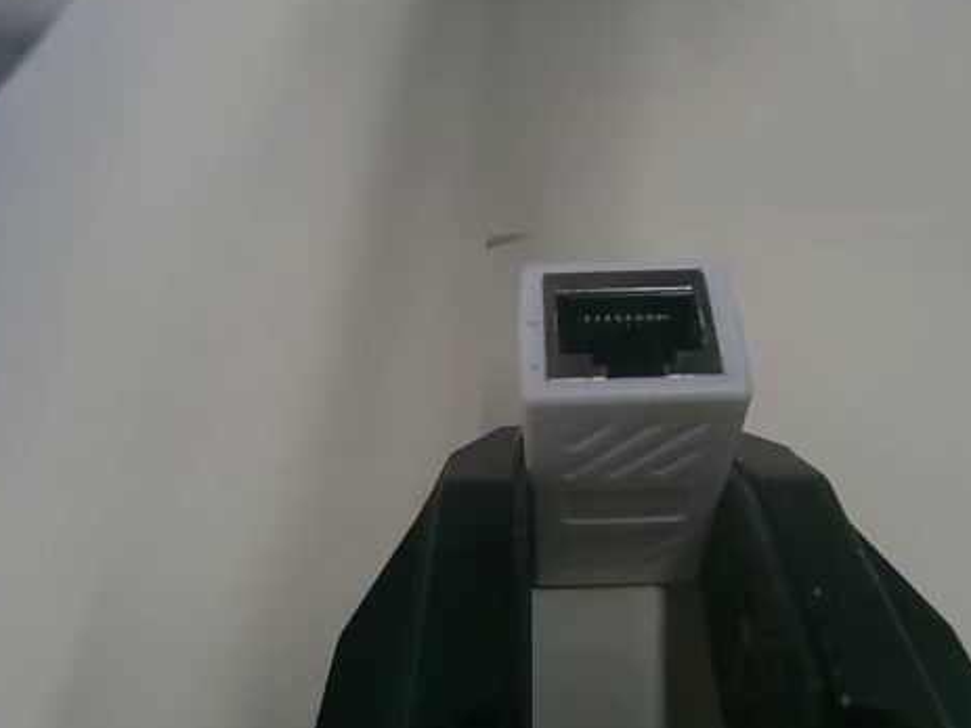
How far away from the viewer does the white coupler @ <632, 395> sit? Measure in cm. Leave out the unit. 7.2
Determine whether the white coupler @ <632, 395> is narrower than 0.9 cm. no
